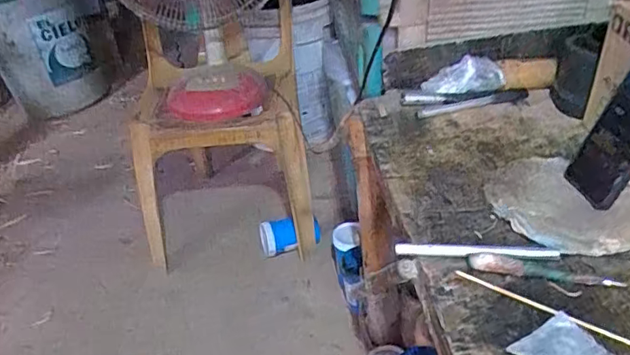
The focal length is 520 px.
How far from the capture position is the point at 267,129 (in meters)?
1.136

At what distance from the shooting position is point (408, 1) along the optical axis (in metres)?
0.843

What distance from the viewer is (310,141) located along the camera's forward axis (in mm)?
1744

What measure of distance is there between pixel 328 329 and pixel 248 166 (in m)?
0.641

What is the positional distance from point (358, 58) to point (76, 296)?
87.8cm

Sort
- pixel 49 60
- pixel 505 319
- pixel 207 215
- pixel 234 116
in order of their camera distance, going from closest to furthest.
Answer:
pixel 505 319
pixel 234 116
pixel 207 215
pixel 49 60

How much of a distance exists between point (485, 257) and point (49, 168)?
5.323 feet

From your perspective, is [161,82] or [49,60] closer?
[161,82]

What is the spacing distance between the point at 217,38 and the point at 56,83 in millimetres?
1150

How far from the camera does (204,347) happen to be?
115.3 centimetres

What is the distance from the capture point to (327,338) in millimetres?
1134

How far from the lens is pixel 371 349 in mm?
1095

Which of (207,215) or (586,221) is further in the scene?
(207,215)

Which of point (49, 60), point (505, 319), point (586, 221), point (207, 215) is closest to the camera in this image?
point (505, 319)

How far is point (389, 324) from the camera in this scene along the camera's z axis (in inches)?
42.70

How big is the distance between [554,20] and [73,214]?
137.2cm

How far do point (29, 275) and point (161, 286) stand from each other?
36.9 centimetres

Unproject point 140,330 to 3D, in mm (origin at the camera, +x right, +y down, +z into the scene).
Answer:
(-391, 341, 1176)

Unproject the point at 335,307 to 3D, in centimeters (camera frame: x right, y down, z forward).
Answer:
(4.5, 29.1, 118.2)

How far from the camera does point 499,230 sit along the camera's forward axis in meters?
0.582

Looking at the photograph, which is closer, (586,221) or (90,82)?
(586,221)

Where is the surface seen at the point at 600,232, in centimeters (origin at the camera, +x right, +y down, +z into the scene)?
(30.1, 5.8, 55.7)

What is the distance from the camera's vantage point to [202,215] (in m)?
1.655
